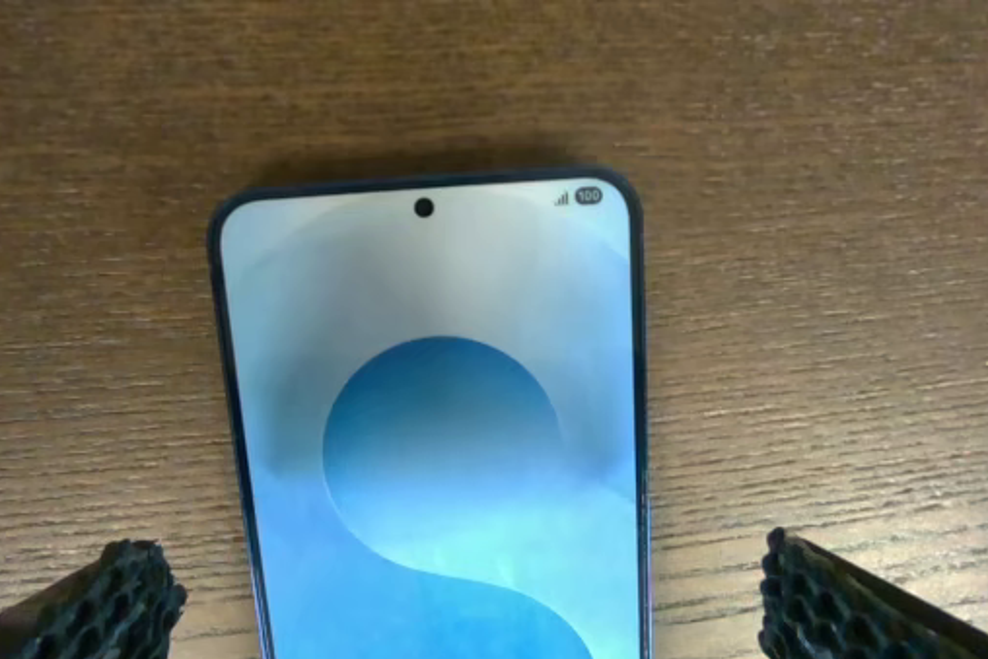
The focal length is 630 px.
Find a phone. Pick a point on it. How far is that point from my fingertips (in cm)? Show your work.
Where the fingertips would meet: at (467, 574), depth ≈ 9.5 cm
Phone: at (426, 298), depth ≈ 11.3 cm
Ahead = object depth − fingertip depth = 11.3 − 9.5 = 1.8 cm
Right of the fingertips ≈ -0.7 cm
Down from the fingertips ≈ -4.3 cm
Straight-line distance = √(ahead² + right² + down²) = √(1.8² + (-0.7)² + (-4.3)²) = 4.7 cm
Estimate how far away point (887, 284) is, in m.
0.128
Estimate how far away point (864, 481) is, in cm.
13.5
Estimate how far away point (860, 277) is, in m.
0.128
